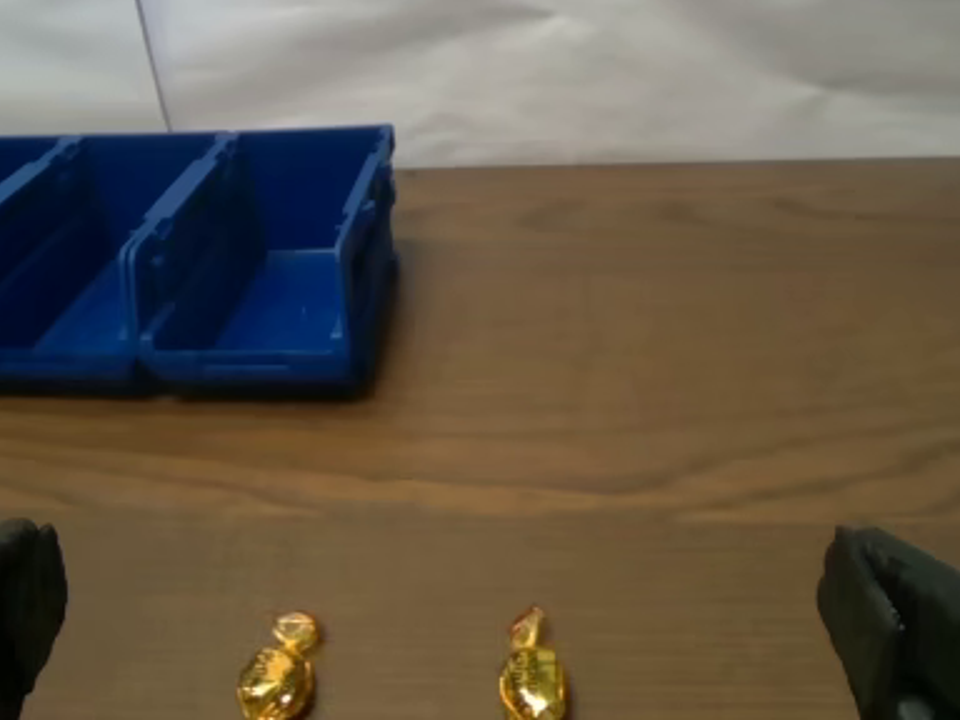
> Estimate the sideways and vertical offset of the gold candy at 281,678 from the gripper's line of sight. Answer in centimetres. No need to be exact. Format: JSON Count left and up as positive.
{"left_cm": 5, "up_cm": -16}
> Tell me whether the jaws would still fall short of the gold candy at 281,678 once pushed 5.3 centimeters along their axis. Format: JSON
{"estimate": true}
